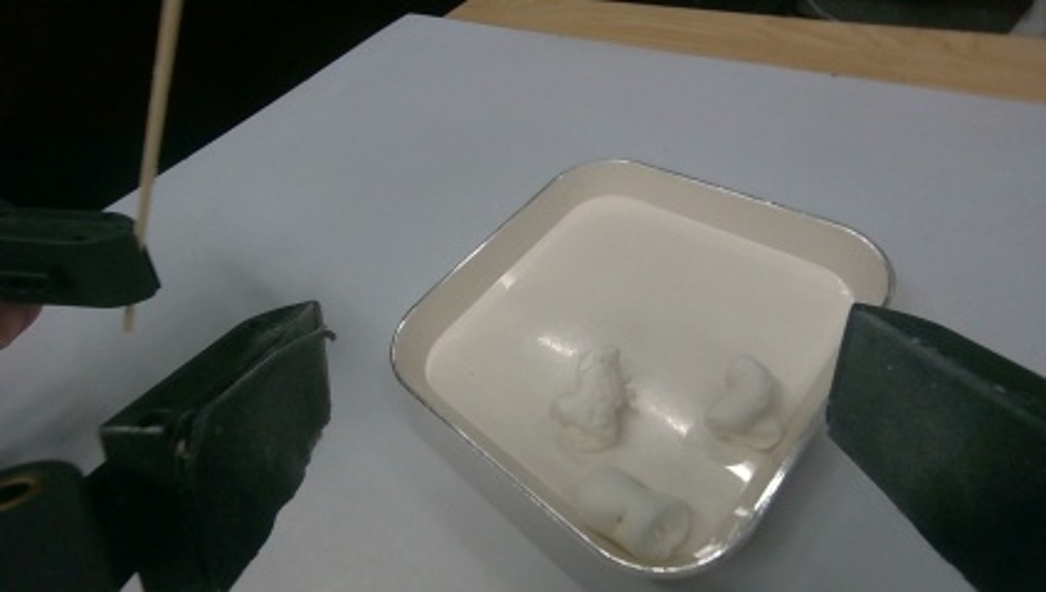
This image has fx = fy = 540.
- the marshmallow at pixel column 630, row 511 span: 3 cm.
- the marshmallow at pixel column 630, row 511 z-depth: 16 cm.
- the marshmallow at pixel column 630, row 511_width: 2 cm.
